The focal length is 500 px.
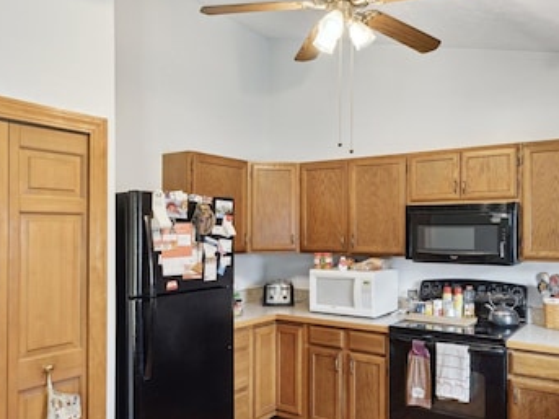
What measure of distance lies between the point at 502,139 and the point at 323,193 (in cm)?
134

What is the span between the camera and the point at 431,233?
10.7ft

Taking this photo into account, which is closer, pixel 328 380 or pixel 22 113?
pixel 22 113

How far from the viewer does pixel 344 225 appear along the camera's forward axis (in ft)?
12.2

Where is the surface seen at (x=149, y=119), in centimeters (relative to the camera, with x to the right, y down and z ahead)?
(-85, -59, 348)

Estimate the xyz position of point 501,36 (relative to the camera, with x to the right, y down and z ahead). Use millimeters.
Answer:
(1380, -1068, 3033)

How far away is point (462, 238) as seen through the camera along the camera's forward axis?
3.11m

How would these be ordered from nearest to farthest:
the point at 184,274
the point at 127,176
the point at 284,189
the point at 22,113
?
the point at 22,113 < the point at 184,274 < the point at 127,176 < the point at 284,189

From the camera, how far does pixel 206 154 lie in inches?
143

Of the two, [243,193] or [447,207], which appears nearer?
[447,207]

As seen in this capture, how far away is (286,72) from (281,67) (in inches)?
2.8

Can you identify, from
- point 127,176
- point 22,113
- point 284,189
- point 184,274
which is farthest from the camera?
point 284,189

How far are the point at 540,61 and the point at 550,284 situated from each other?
4.83 feet

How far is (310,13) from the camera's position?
144 inches

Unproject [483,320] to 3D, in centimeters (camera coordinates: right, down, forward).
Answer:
(134, 73, 315)

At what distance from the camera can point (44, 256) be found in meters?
2.28

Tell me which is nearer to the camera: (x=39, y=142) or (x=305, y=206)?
(x=39, y=142)

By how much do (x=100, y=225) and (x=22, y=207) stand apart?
36cm

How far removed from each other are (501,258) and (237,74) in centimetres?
251

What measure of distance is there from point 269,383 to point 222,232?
1.33m

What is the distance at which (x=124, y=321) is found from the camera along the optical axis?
8.44 ft

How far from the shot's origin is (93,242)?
2.45 metres

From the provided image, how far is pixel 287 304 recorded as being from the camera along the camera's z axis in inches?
160
